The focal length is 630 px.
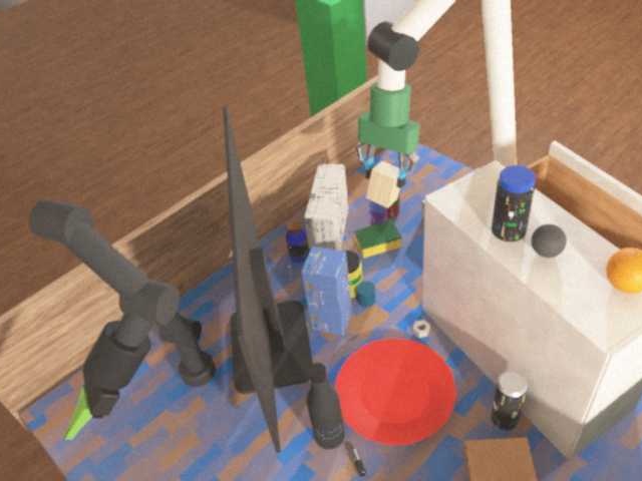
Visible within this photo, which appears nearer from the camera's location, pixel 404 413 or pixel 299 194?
pixel 404 413

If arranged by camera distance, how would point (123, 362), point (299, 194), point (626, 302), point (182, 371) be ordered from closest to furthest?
point (123, 362)
point (626, 302)
point (182, 371)
point (299, 194)

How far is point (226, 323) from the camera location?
1441 mm

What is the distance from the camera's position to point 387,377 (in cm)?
129.3

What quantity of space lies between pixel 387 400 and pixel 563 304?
438 millimetres

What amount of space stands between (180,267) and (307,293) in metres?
0.352

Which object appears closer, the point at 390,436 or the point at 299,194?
the point at 390,436

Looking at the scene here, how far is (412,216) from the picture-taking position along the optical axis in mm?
1621

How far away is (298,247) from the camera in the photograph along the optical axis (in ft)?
4.956

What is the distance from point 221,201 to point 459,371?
2.173 feet

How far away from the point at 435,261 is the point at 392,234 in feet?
0.975

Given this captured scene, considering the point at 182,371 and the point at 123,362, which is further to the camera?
the point at 182,371

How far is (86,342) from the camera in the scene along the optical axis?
1.391 metres

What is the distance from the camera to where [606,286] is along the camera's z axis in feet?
3.233

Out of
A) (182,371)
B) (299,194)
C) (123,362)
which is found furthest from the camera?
(299,194)

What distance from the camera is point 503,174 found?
1.002m

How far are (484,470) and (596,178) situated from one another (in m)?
0.593

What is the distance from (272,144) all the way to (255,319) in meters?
0.573

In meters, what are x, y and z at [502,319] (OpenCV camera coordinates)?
(0.327, 0.142, 1.119)

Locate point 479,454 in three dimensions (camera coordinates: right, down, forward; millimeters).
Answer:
(289, 389, 1128)

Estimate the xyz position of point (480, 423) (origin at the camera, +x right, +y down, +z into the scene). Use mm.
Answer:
(310, 355, 1204)

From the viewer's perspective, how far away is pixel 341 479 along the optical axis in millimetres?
1158

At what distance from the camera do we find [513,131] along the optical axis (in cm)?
129.1
